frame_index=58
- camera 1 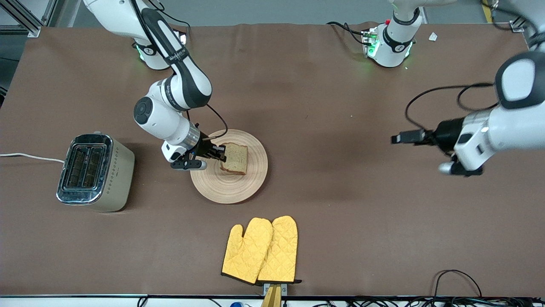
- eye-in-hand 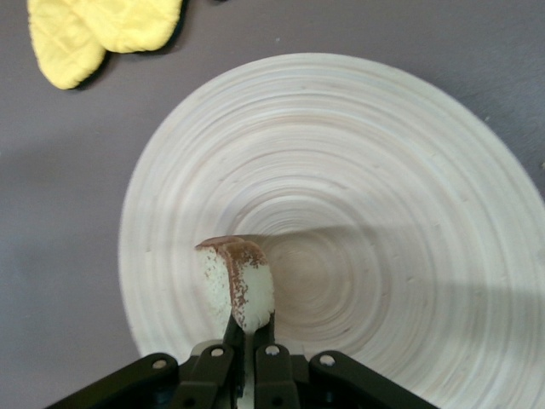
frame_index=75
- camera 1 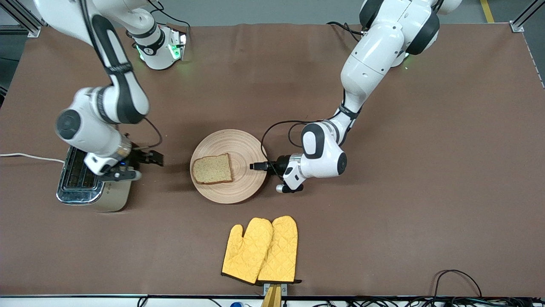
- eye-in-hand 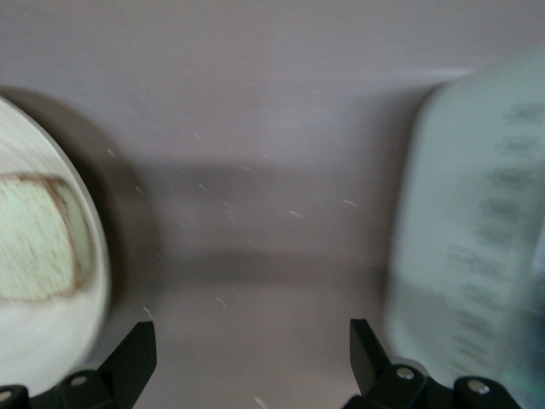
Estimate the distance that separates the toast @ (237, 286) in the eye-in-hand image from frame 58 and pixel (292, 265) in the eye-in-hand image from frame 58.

About 0.124 m

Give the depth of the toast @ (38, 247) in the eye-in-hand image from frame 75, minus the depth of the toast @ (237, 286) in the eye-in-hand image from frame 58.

0.162 m

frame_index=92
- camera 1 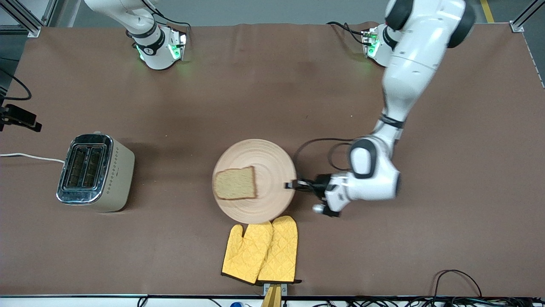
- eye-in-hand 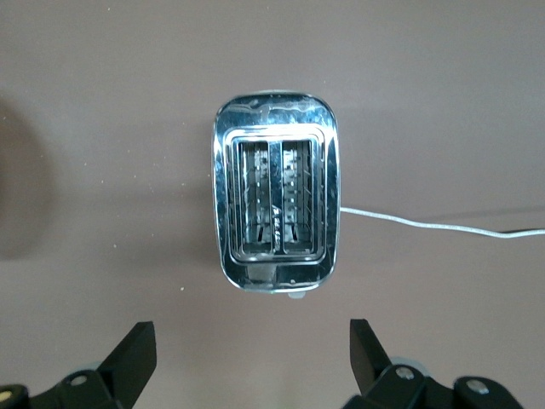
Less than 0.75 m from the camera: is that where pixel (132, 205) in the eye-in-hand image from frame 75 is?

Yes

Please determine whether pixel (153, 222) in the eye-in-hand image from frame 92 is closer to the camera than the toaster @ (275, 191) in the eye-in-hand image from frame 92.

No

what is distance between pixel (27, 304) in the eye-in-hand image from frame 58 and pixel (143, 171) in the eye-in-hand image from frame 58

About 0.259 m

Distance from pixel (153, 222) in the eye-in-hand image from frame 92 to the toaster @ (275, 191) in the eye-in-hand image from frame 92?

About 0.297 m

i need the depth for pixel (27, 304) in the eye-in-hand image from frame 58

About 0.402 m

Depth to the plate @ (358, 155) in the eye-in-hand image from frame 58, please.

About 0.224 m

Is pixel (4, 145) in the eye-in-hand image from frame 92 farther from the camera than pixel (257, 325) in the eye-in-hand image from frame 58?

Yes

